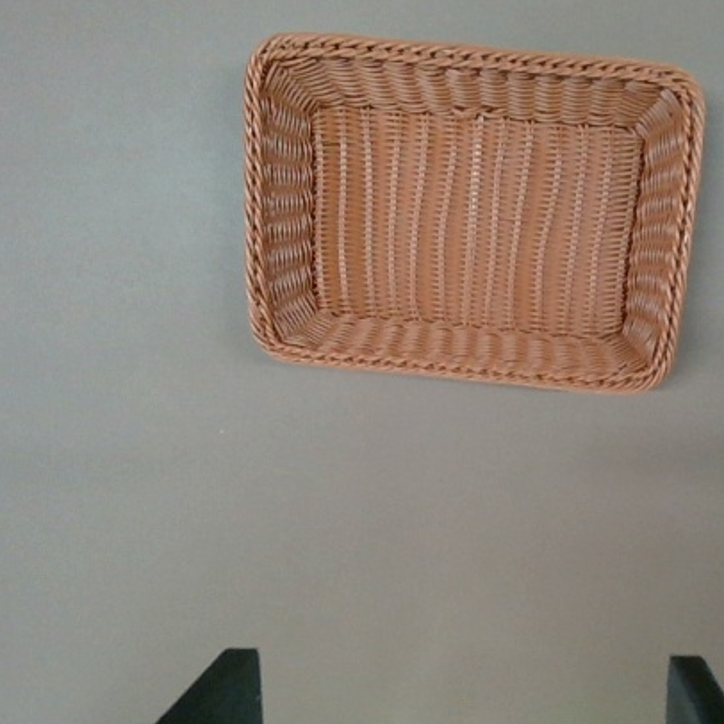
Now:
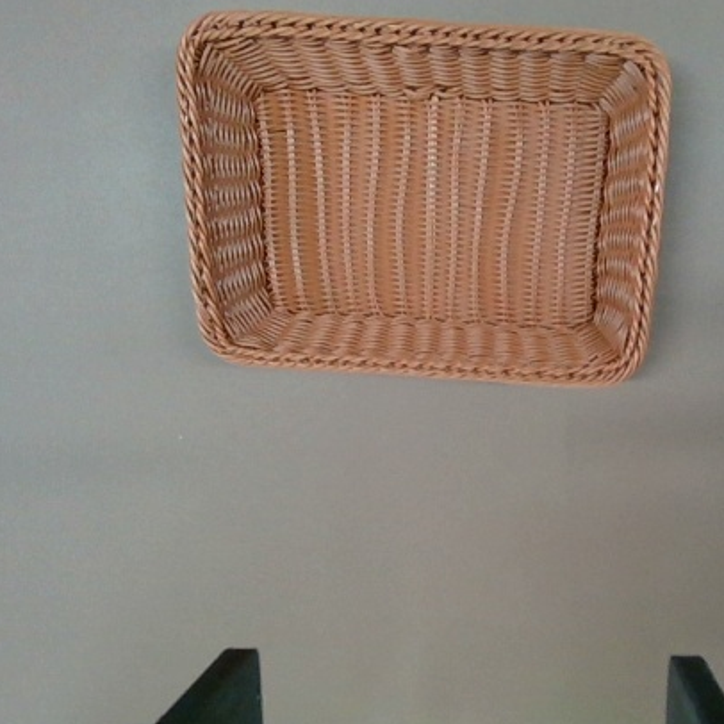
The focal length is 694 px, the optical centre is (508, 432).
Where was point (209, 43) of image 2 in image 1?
[276, 62]
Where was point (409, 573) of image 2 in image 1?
[435, 570]
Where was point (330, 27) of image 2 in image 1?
[389, 50]
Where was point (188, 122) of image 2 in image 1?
[252, 133]
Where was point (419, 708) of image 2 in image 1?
[439, 704]
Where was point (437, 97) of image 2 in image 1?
[483, 117]
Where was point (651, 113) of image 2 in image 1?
[685, 137]
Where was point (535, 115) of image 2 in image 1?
[575, 136]
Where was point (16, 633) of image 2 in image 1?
[54, 616]
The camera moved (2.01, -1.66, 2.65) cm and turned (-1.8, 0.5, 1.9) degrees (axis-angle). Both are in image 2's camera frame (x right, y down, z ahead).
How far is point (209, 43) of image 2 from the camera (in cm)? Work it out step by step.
Same point in image 1: (276, 62)
Lens distortion: small
Without the rotation = (276, 62) rotated by (1.8, -0.5, -1.9) degrees = (252, 41)
Shift in x = 252 - 209 = 43 px
Pixels from centre = 252 - 508 = -256 px
Depth = (focal length · move right - pixels from centre · move ahead) / shift = (694 · 2.01 - (-256) · 2.65) / 43 = (1394.94 - (-678.4)) / 43 = 2073.34 / 43 = 48.2 cm
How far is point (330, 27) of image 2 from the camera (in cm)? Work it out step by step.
Same point in image 1: (389, 50)
Lens distortion: small
Without the rotation = (389, 50) rotated by (1.8, -0.5, -1.9) degrees = (367, 25)
Shift in x = 367 - 330 = 37 px
Pixels from centre = 367 - 508 = -141 px
Depth = (focal length · move right - pixels from centre · move ahead) / shift = (694 · 2.01 - (-141) · 2.65) / 37 = (1394.94 - (-373.65)) / 37 = 1768.59 / 37 = 47.8 cm
